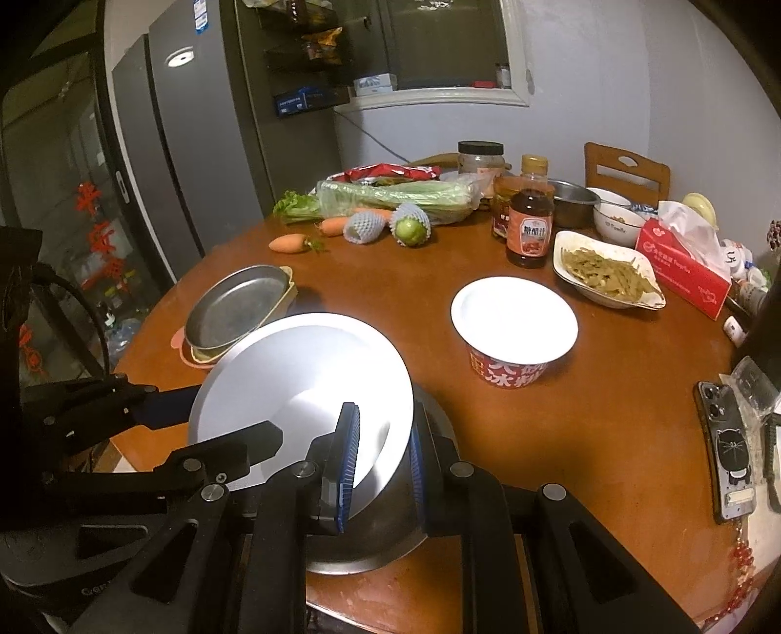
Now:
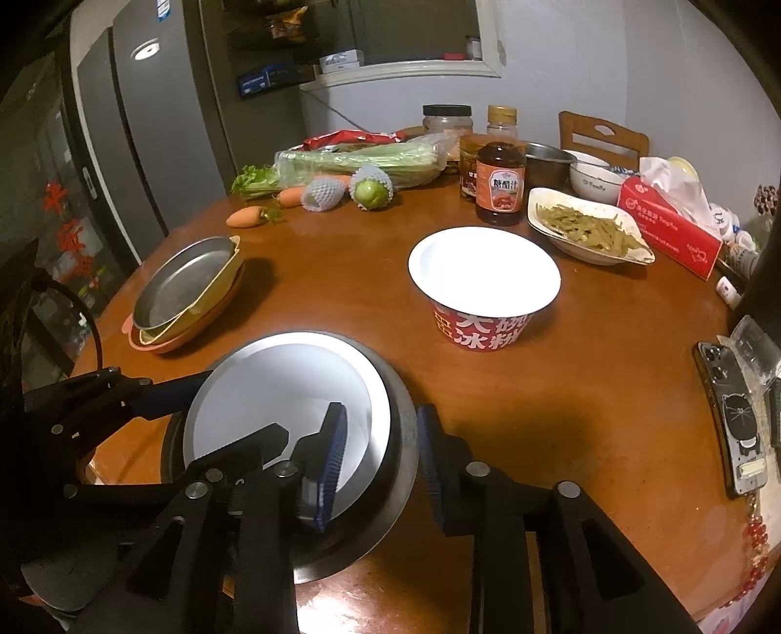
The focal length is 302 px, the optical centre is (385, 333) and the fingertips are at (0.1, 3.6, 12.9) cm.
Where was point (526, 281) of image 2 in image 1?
[549, 331]
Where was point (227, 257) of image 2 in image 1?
[280, 287]
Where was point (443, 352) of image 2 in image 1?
[475, 388]
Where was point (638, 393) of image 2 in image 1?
[640, 427]
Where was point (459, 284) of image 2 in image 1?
[491, 329]
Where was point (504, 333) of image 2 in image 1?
[528, 374]
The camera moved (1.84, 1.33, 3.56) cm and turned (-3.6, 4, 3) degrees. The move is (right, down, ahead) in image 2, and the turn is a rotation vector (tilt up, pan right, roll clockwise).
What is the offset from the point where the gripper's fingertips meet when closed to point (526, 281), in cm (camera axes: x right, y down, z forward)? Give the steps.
Same point in image 1: (549, 331)
Lens distortion: too large to triangulate
Depth by eye: about 20.7 cm
Right of the camera: about 10.6 cm
Down from the camera: about -3.9 cm
From the fingertips = (right, down, depth) - fingertips = (10.6, -3.9, 20.7) - (0.1, 3.6, 12.9) = (10.5, -7.5, 7.8) cm
Between the fingers? no
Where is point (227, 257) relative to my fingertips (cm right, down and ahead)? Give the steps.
Same point in image 1: (280, 287)
Lens distortion: too large to triangulate
Depth by eye: about 29.0 cm
Right of the camera: about -17.2 cm
Down from the camera: about -8.4 cm
From the fingertips = (right, down, depth) - fingertips = (-17.2, -8.4, 29.0) - (0.1, 3.6, 12.9) = (-17.3, -12.0, 16.1) cm
Between the fingers? no
